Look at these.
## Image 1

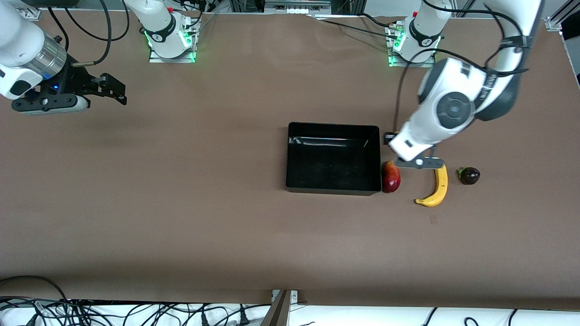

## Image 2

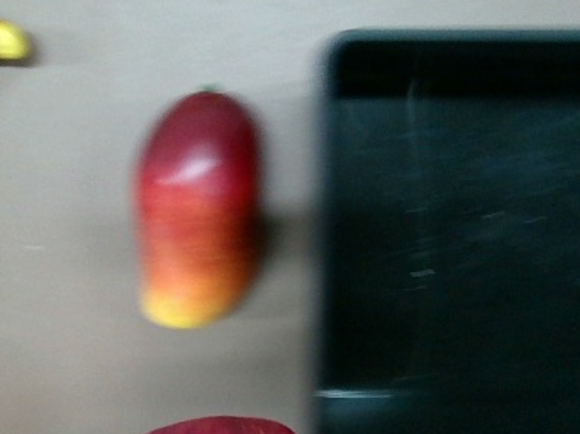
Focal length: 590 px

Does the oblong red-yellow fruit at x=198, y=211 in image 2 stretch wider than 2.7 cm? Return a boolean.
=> true
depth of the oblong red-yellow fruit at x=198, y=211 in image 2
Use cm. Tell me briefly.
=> Roughly 26.8 cm.
